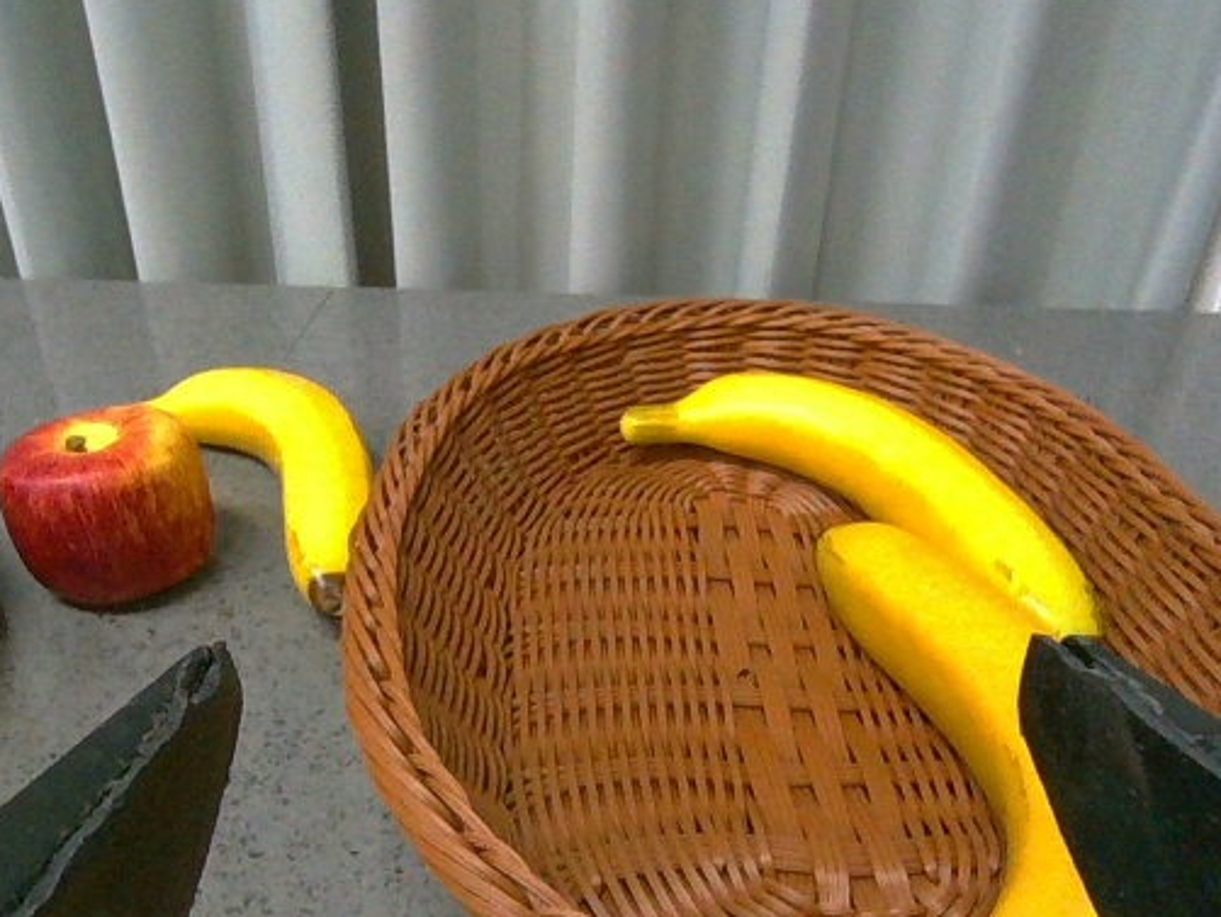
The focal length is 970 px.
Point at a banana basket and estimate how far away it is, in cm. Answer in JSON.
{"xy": [670, 786], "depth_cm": 27.3}
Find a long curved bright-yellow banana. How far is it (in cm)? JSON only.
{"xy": [940, 628], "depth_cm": 28.0}
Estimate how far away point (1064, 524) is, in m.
0.34
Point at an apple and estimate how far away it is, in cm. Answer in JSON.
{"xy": [100, 490], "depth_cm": 32.8}
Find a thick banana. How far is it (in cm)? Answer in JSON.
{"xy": [842, 436], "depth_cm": 37.7}
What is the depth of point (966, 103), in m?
0.58
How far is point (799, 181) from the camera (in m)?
0.61
